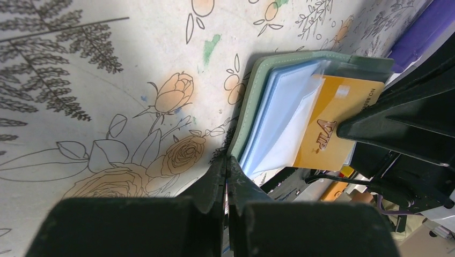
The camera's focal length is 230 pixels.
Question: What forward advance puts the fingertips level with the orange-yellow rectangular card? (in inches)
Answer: 1.7

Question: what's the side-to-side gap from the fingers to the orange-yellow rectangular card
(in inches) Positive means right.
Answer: 3.4

